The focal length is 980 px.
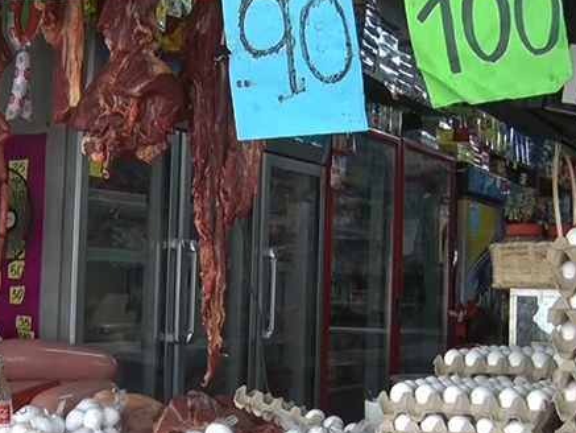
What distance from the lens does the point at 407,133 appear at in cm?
762

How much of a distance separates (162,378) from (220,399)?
1485 millimetres

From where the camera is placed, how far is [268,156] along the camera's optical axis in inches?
227

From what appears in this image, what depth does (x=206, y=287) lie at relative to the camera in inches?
131

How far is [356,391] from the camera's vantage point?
278 inches

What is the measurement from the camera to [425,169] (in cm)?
799

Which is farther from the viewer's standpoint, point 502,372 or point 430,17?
point 502,372

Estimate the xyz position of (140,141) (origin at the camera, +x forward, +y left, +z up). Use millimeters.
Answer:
(3297, 503, 254)

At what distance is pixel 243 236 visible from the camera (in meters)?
5.58

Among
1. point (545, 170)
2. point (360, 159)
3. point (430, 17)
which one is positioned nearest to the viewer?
point (430, 17)

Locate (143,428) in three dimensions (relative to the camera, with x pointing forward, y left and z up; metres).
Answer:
(3.30, 0.49, -0.72)

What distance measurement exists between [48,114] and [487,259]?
5.62 metres

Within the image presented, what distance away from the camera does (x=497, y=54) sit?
83.9 inches

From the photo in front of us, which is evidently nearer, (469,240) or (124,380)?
(124,380)

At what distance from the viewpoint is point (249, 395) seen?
327 centimetres

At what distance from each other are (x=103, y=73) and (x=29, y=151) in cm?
116

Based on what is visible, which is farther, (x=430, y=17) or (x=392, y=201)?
(x=392, y=201)

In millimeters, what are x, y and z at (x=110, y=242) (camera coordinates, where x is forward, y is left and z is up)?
(4463, 822, -119)

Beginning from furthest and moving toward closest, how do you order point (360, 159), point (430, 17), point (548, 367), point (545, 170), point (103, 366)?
point (545, 170) > point (360, 159) > point (103, 366) > point (548, 367) > point (430, 17)

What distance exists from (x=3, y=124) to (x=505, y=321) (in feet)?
20.2

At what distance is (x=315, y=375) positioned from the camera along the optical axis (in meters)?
6.28

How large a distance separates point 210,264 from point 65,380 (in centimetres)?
92

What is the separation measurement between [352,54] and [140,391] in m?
2.79
